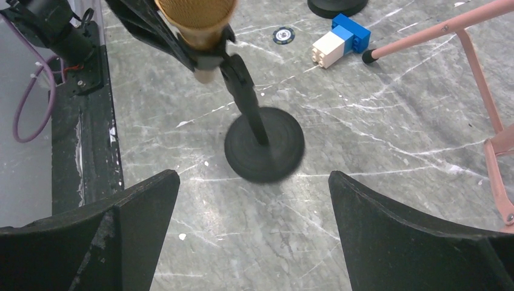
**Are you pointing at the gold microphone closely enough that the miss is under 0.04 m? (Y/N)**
N

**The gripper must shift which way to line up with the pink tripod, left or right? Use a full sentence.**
The lateral correction needed for the pink tripod is to the right.

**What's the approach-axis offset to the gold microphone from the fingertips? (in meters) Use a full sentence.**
Along where the gripper points, the separation between its tips and the gold microphone is 0.072 m.

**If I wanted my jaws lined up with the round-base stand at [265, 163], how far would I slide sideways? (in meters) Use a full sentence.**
For the fingers to line up with the round-base stand at [265, 163], the hand should shift 0.010 m right.

